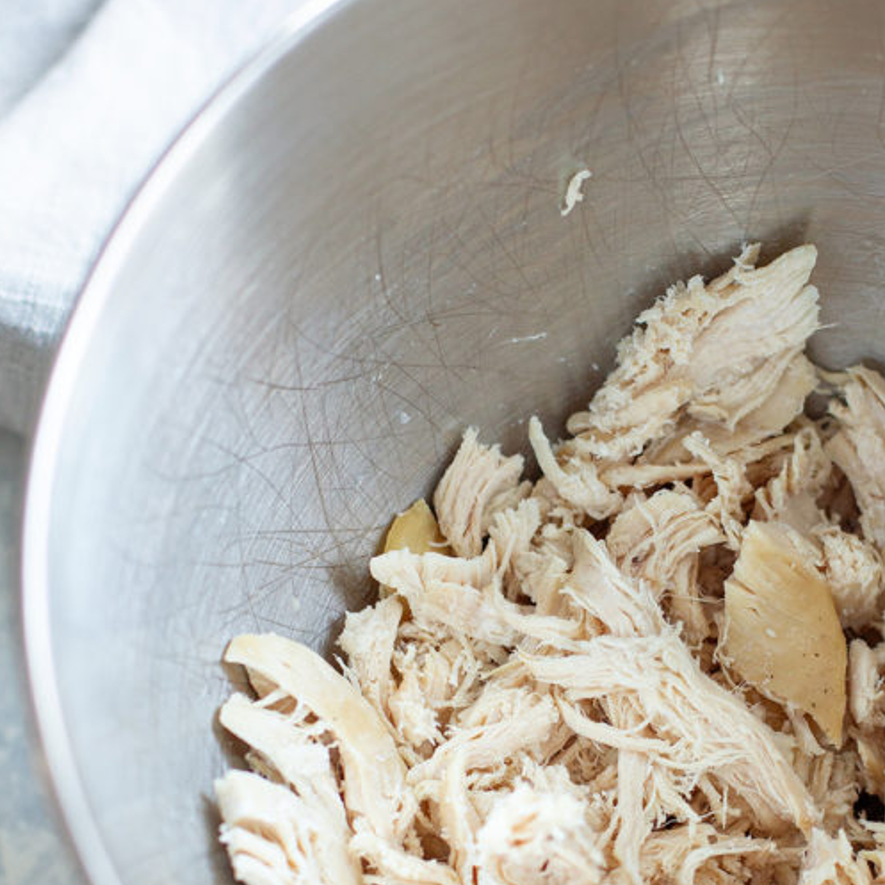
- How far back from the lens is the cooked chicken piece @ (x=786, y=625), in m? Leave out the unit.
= 0.317
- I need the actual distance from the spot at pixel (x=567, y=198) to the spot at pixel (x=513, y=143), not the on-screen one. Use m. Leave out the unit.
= 0.014
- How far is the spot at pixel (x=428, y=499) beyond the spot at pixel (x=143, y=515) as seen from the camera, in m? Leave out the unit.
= 0.044
